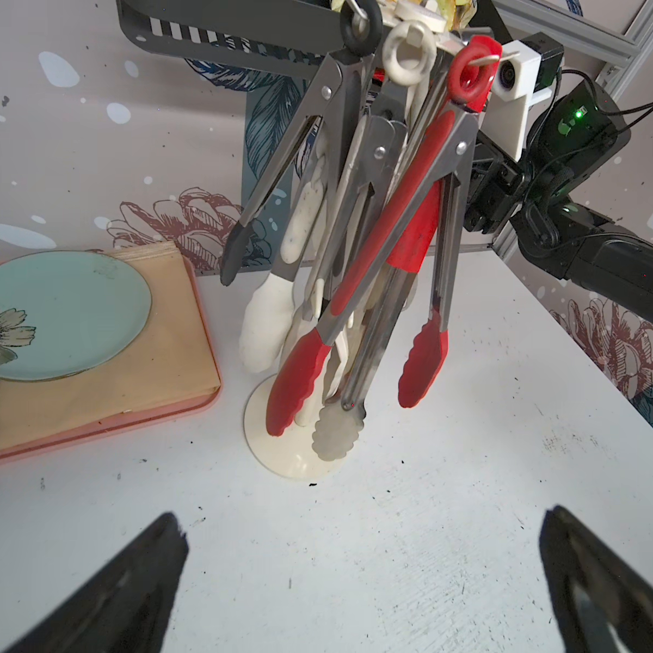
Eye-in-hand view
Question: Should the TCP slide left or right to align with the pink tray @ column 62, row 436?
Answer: Left

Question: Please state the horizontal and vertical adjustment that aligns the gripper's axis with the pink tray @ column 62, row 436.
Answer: Left 30.1 cm; down 18.2 cm

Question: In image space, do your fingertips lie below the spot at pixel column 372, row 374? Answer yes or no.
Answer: Yes

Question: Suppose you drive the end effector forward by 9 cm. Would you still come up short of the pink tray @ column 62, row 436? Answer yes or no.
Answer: Yes

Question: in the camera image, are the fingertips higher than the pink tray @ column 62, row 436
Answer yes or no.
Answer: No

